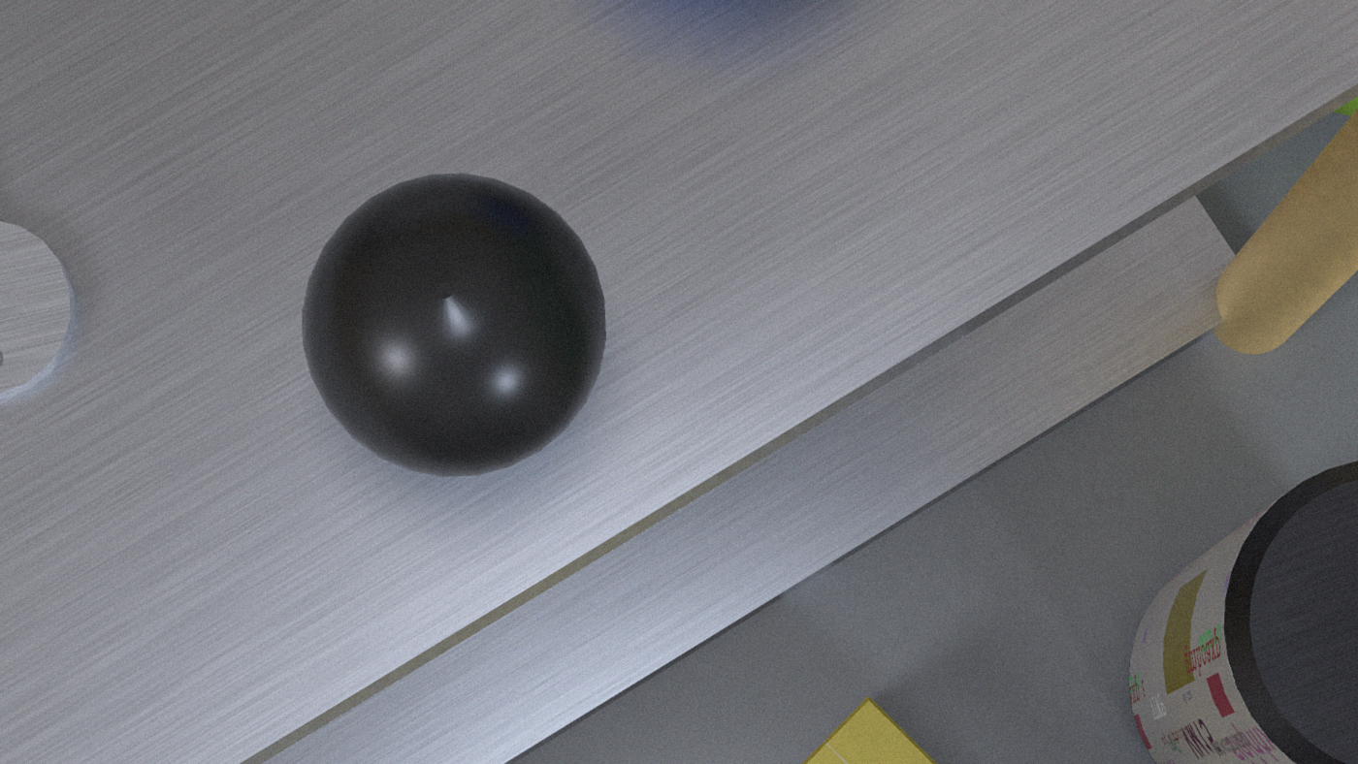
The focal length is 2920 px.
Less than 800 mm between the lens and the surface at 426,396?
Yes
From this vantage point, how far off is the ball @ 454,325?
391 mm
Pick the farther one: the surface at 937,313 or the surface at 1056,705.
The surface at 1056,705
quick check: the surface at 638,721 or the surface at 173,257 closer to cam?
The surface at 173,257
